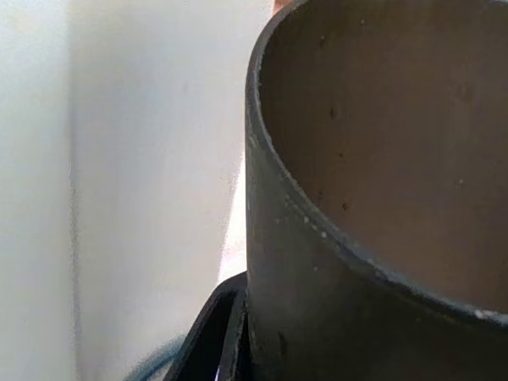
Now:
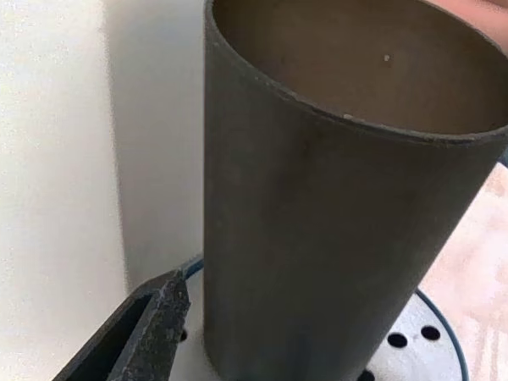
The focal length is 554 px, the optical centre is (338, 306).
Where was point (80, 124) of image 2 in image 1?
[26, 236]
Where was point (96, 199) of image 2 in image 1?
[43, 318]
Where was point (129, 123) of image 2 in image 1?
[89, 227]
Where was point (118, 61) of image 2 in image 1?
[81, 158]
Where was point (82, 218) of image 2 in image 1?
[23, 342]
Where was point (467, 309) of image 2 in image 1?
out of view
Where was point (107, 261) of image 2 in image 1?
out of view
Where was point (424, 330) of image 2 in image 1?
out of view
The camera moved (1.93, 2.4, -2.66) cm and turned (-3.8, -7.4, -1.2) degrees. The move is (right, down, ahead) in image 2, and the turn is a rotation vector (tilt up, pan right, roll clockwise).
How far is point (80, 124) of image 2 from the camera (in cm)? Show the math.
Same point in image 1: (26, 236)
Lens distortion: small
Corrected for the turn = (26, 236) rotated by (3.8, 7.4, 1.2) degrees = (113, 198)
Disparity in y = 198 − 124 = 74 px
Pixels from centre = 198 − 306 = -108 px
Depth = (focal length × move down − pixels from centre × move ahead) / disparity = (554 × 2.4 − (-108) × (-2.66)) / 74 = (1329.6 − 287.28) / 74 = 1042.32 / 74 = 14.1 cm
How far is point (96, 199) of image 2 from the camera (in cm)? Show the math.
Same point in image 1: (43, 318)
Lens distortion: small
Corrected for the turn = (43, 318) rotated by (3.8, 7.4, 1.2) degrees = (129, 276)
Disparity in y = 276 − 199 = 77 px
Pixels from centre = 276 − 306 = -30 px
Depth = (focal length × move down − pixels from centre × move ahead) / disparity = (554 × 2.4 − (-30) × (-2.66)) / 77 = (1329.6 − 79.8) / 77 = 1249.8 / 77 = 16.2 cm
